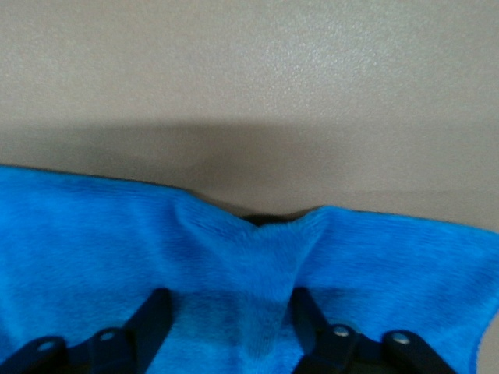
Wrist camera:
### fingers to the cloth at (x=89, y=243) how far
77 mm

